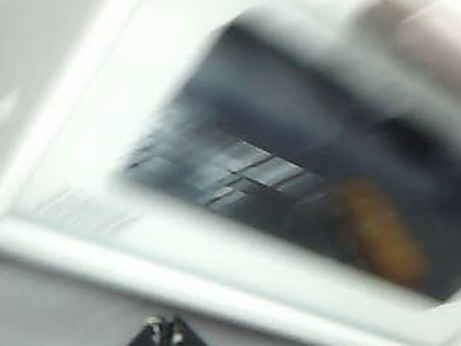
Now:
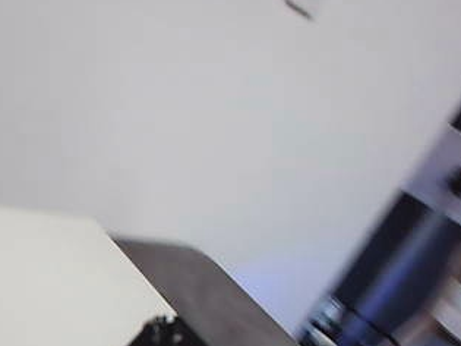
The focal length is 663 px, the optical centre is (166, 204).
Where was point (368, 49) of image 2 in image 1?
out of view
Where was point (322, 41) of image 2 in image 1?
out of view
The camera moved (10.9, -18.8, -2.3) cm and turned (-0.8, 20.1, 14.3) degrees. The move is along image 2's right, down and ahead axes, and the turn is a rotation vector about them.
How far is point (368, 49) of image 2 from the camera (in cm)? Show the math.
In image 1: out of view, so can't triangulate
Depth ≈ 117.3 cm
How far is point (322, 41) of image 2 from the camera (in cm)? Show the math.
In image 1: out of view, so can't triangulate
Depth ≈ 108.6 cm
